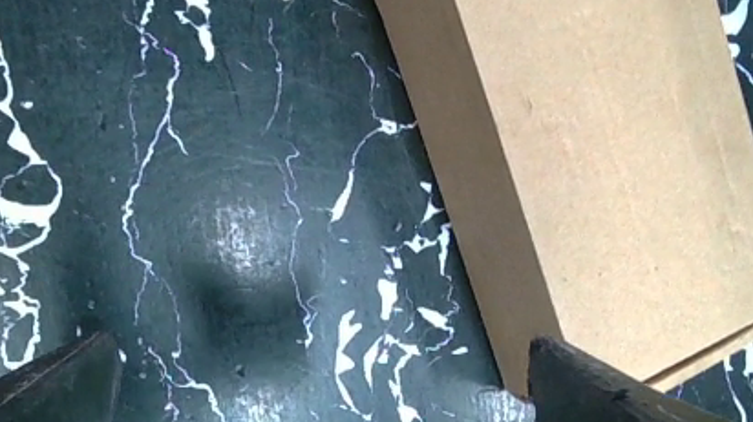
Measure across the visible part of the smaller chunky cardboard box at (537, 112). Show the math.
Physical span ≈ 10.2 cm
Edges: (426, 143), (730, 60)
Span in pixels = √((730 - 426)² + (143 - 60)²) = 315 px
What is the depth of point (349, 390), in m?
0.253
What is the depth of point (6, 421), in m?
0.101
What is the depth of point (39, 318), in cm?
22.3
